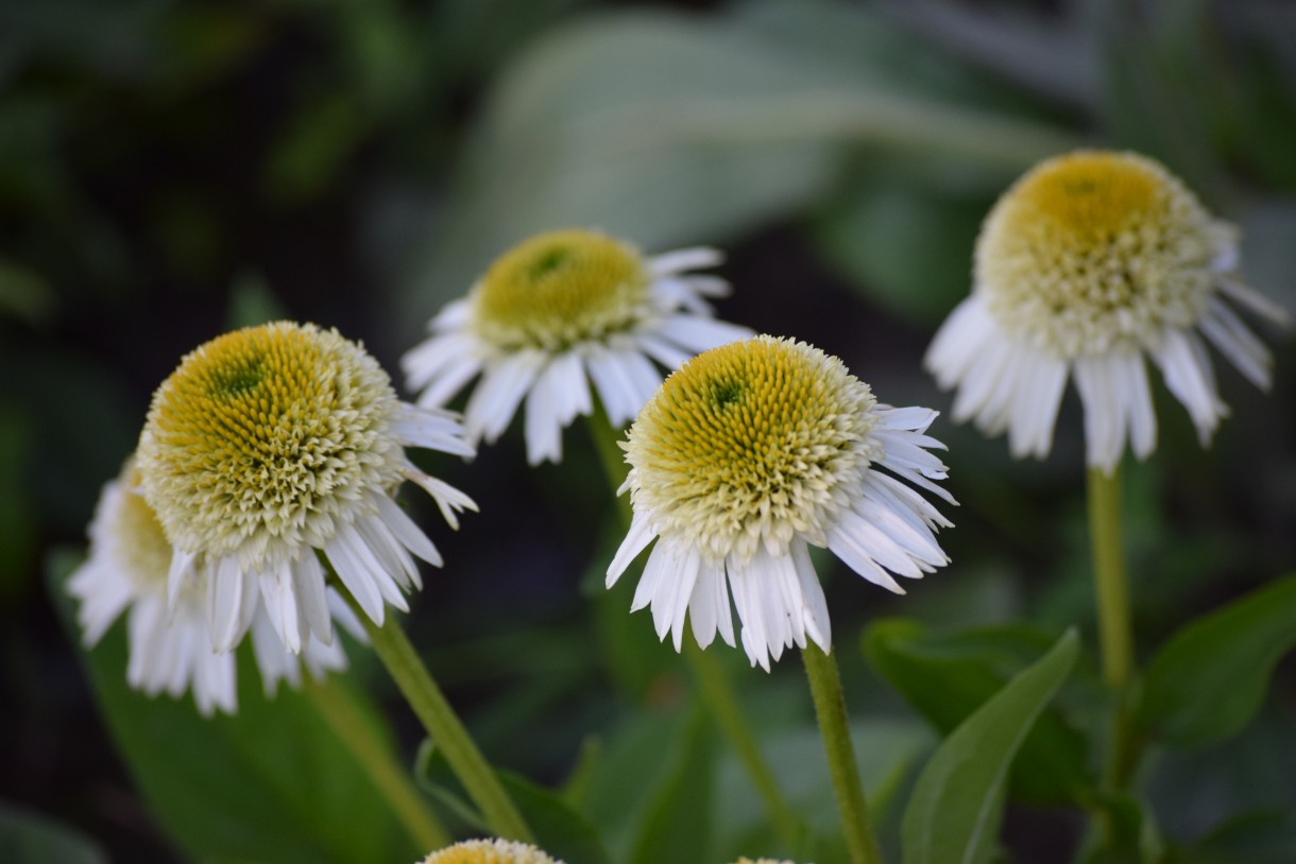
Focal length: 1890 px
Measured side to side, is the yellow disc floret near (x=269, y=442) larger than 0.07 m? True or false?
Answer:
false
is the flower head near (x=1096, y=307) thinner than 0.08 m across
True or false?
Answer:
true
Which is closest to the camera between the flower head near (x=1096, y=307) and the yellow disc floret near (x=269, y=442)?
Answer:
the yellow disc floret
